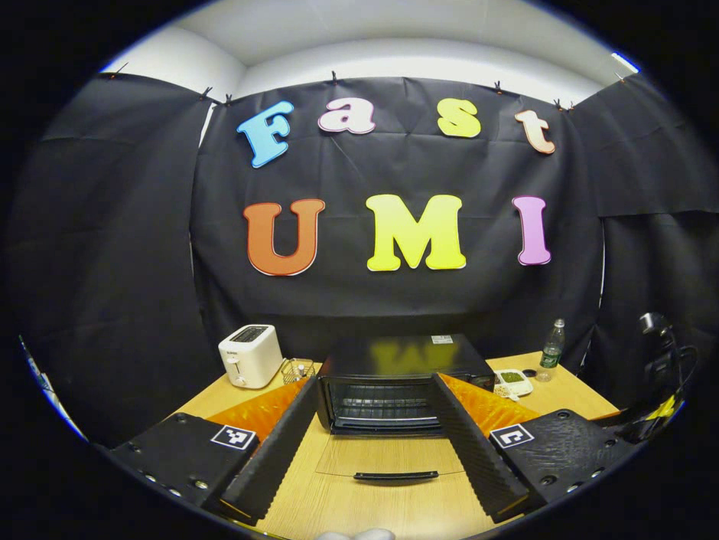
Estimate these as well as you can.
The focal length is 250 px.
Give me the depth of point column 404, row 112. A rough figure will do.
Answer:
Around 0.74 meters
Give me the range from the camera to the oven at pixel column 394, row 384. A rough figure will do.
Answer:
Around 0.35 meters
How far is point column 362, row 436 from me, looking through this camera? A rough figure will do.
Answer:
Around 0.38 meters
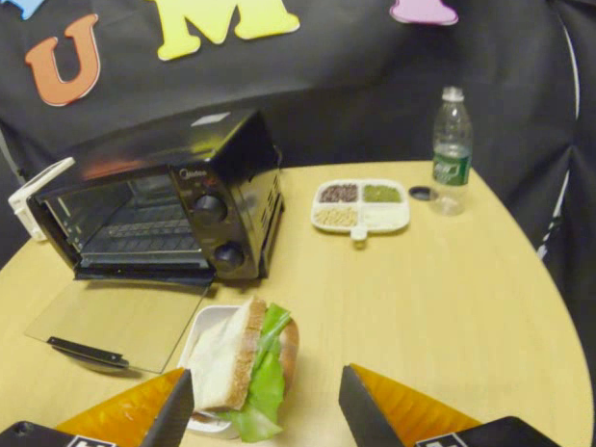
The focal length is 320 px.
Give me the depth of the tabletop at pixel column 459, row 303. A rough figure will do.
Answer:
Around 0.31 meters
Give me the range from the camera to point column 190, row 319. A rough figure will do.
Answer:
Around 0.35 meters
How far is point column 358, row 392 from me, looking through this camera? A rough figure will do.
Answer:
Around 0.12 meters
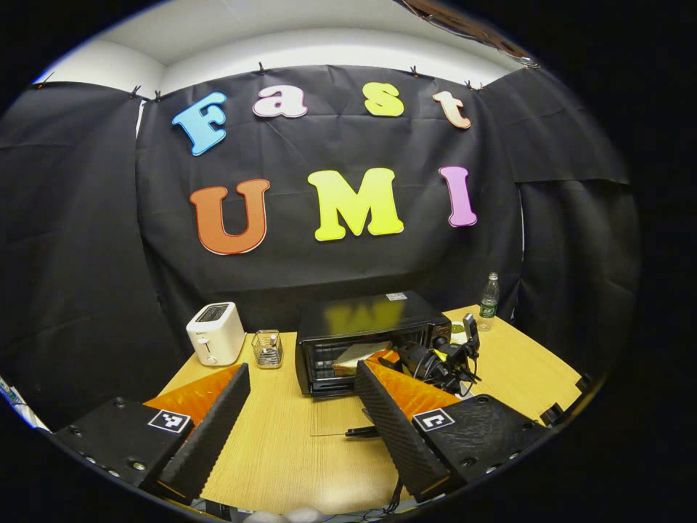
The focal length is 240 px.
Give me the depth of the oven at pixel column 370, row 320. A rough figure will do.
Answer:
Around 0.46 meters
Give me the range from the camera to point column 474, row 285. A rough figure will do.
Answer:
Around 0.91 meters
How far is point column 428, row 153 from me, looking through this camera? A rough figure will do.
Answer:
Around 0.80 meters
